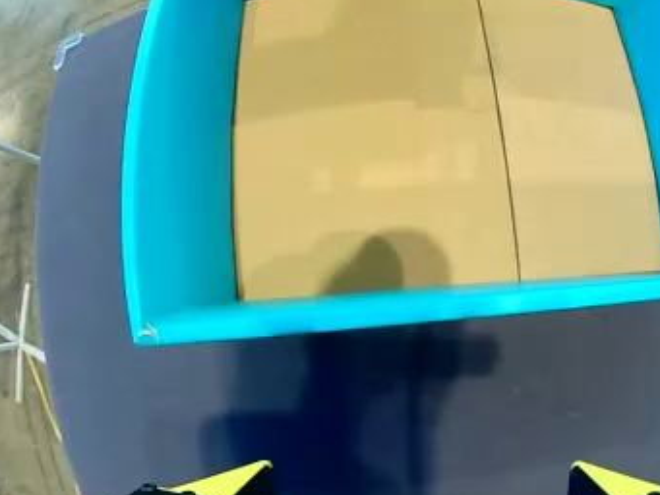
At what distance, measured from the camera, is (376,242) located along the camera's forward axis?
0.977 feet

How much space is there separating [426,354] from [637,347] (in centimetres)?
18.5

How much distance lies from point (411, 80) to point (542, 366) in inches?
9.89

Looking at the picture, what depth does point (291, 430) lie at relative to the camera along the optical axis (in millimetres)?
295

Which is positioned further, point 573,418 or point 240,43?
point 240,43

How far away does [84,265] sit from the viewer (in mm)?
333

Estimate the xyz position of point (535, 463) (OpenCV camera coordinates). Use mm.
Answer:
(161, 173, 266)

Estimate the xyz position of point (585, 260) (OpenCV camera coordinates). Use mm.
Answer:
(197, 4, 275)

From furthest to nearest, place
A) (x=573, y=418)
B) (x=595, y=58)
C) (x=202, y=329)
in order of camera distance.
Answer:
(x=595, y=58) > (x=573, y=418) > (x=202, y=329)

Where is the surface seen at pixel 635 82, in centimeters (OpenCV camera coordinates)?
(26.8, -17.2, 28.3)

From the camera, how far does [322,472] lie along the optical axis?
289 millimetres

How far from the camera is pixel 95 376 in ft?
1.059

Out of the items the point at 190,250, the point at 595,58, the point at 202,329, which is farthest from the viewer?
the point at 595,58

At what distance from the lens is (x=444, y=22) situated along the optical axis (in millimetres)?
309

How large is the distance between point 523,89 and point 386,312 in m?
0.249

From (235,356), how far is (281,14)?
29.4cm

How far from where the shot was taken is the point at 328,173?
0.308 meters

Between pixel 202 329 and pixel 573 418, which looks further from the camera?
pixel 573 418

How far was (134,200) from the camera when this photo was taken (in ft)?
0.582

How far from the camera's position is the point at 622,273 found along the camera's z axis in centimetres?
26.9

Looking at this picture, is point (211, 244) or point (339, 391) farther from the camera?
point (339, 391)

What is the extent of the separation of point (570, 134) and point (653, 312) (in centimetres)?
17.0

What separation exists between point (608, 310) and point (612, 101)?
189mm
